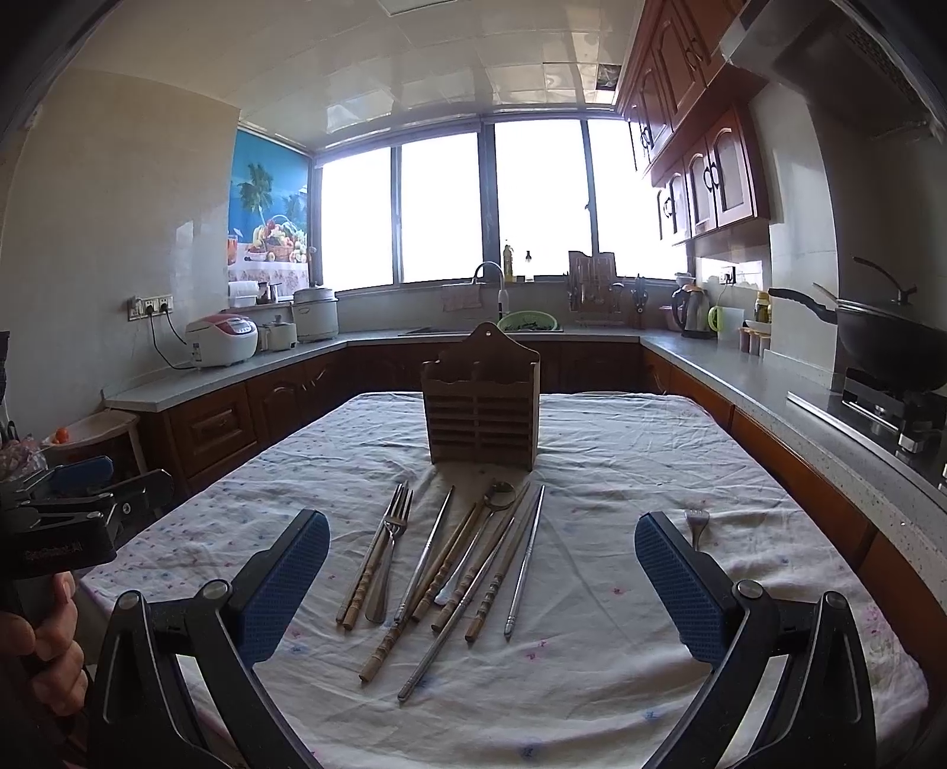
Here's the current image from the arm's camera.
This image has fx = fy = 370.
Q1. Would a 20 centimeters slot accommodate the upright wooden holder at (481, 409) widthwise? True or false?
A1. true

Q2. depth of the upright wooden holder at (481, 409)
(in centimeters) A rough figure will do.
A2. Around 47 centimeters.

